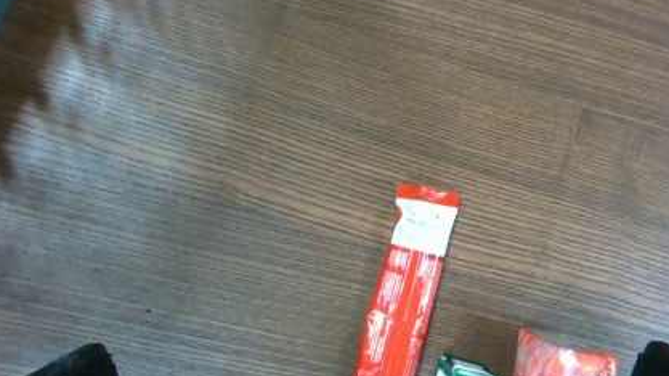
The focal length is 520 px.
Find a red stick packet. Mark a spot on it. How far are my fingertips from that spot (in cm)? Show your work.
Where the fingertips would meet: at (372, 372), depth: about 9.5 cm
Red stick packet: at (429, 208), depth: about 25.3 cm
Forward = object depth - fingertip depth = 25.3 - 9.5 = 15.8 cm
Right of the fingertips: about 2.6 cm
Down from the fingertips: about -2.4 cm
Total distance = sqrt(forward^2 + right^2 + down^2) = sqrt(15.8^2 + 2.6^2 + (-2.4)^2) = 16.2 cm
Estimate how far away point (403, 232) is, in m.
0.25
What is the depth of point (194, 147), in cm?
25.0
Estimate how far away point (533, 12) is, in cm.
27.9
